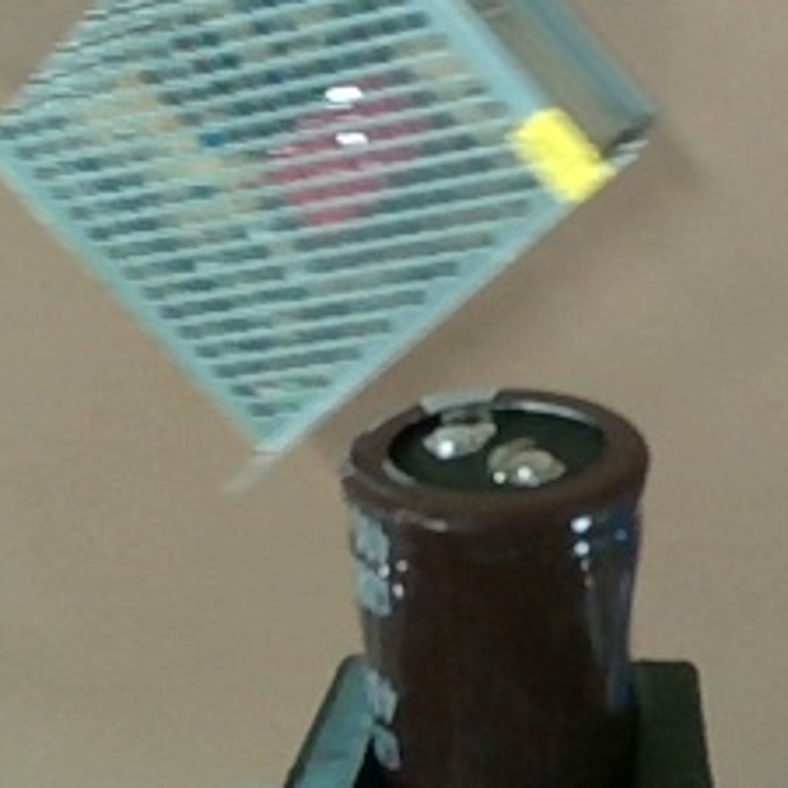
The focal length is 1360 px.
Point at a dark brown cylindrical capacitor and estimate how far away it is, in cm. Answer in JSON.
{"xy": [492, 716], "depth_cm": 12.8}
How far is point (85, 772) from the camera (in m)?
0.413
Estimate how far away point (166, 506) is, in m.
0.374
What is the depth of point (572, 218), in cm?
32.1
